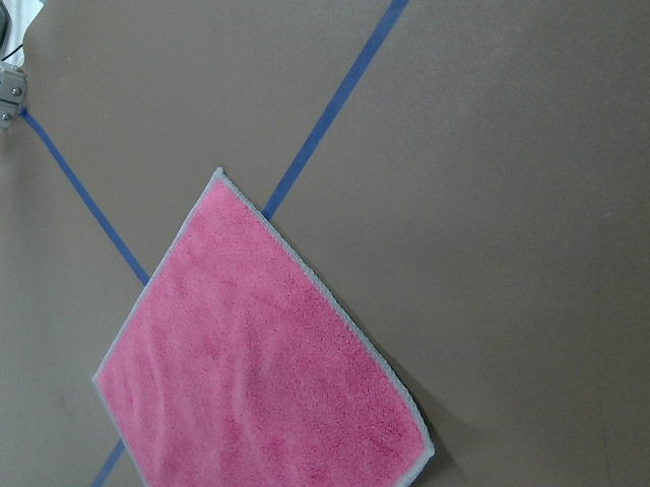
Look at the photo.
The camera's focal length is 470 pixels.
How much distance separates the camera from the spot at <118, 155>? ~43.0 cm
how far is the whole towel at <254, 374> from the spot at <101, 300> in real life ~19.7 cm
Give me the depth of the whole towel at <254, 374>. ~32.4 cm
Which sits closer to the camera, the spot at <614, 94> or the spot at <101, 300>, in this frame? the spot at <614, 94>
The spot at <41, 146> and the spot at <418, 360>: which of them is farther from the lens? the spot at <41, 146>
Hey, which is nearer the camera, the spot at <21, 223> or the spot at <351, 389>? the spot at <351, 389>
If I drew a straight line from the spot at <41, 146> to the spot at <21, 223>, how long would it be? ~9.0 cm
